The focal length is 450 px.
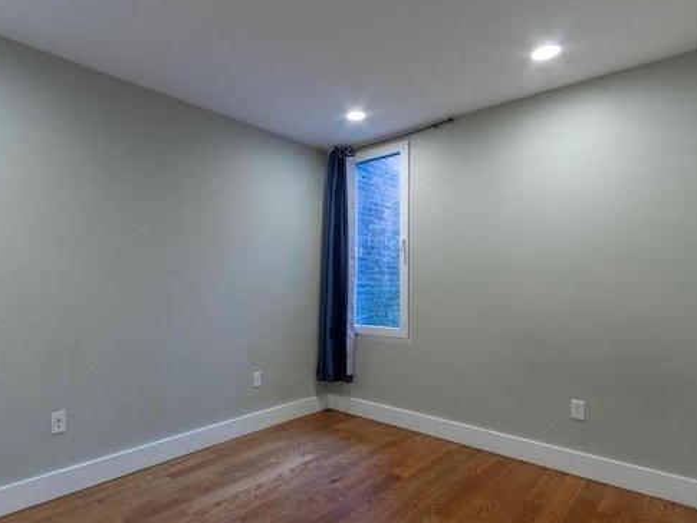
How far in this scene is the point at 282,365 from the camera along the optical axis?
3.55m

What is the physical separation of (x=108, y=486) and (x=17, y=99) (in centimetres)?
209

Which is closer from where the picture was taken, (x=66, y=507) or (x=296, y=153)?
(x=66, y=507)

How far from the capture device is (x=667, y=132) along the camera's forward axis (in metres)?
2.55

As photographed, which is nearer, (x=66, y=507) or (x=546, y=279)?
(x=66, y=507)

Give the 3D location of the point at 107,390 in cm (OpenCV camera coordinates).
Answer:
(-137, 73, 243)

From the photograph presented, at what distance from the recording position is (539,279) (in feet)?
9.60

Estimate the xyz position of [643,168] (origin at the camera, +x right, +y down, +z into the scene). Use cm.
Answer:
(158, -50, 260)

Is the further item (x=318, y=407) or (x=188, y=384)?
(x=318, y=407)

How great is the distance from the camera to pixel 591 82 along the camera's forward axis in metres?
2.76

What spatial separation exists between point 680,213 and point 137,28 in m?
2.87

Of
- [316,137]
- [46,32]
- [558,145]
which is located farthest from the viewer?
[316,137]

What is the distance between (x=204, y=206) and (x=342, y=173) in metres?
1.31

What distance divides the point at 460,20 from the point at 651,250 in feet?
5.18

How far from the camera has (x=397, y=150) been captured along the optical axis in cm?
364

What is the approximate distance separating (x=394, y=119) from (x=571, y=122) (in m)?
1.13

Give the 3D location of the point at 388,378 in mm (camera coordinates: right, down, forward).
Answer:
(306, 928, 3610)

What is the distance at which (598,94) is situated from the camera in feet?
8.99

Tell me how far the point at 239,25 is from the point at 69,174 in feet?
3.98

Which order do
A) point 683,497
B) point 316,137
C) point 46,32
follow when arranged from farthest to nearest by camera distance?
point 316,137
point 683,497
point 46,32

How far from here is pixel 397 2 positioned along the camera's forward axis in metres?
1.93

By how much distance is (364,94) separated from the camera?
284 centimetres

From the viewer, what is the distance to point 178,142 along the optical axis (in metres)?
2.85
